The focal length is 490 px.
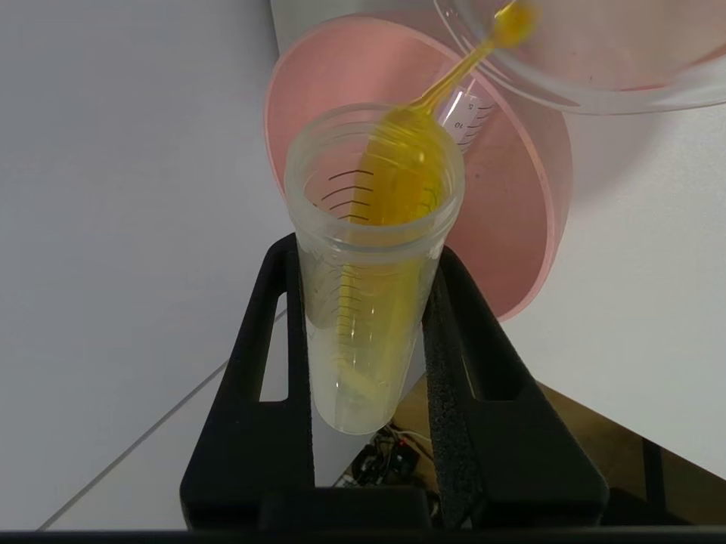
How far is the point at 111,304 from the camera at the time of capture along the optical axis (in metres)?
0.281

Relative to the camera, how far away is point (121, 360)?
0.303 m

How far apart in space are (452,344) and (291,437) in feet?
0.118

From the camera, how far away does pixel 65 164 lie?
230mm

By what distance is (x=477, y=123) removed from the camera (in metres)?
0.242

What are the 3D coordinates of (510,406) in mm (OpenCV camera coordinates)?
(23, 21, 79)

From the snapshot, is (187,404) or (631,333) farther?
(187,404)

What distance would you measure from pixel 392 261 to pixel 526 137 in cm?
8.8

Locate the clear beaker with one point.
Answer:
(597, 82)

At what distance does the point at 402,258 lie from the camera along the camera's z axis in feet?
0.309

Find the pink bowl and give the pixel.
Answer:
[521,226]

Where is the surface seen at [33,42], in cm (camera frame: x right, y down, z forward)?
(-14.4, -10.1, 19.9)

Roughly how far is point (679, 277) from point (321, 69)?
0.195 metres

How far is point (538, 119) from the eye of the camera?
0.557 feet

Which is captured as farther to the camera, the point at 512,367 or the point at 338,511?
the point at 512,367

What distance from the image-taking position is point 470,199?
27.0cm

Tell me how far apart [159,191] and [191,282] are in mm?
73

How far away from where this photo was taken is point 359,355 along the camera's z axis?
0.120 metres

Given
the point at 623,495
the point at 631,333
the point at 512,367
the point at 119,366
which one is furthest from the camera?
the point at 623,495
